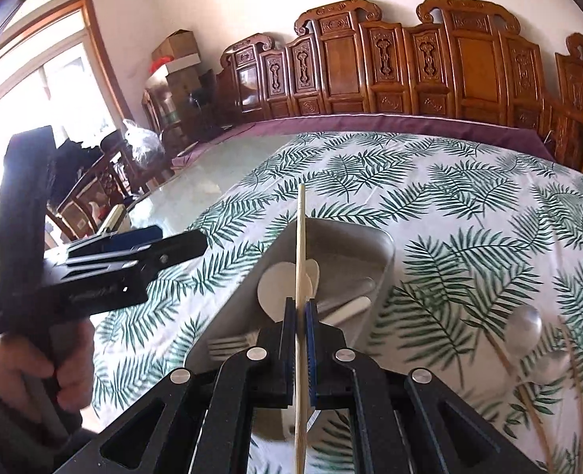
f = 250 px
What's the camera's distance to the spot at pixel x=138, y=265? (Unit: cm)

10.1 centimetres

Need depth of the spot at pixel x=201, y=114 from the camera. (Unit: cm)

154.9 centimetres

How far is the spot at pixel x=333, y=442 from me, looking through this camera? (Unit: cm)

14.0 centimetres

